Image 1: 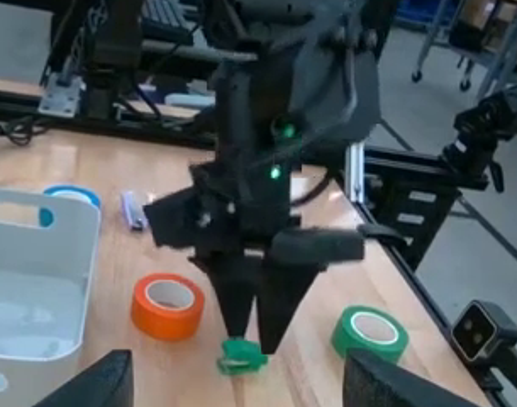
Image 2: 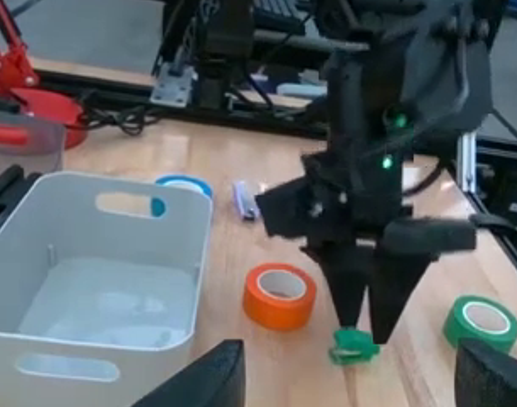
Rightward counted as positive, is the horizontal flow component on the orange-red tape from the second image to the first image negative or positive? negative
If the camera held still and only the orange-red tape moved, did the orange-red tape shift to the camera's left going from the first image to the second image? no
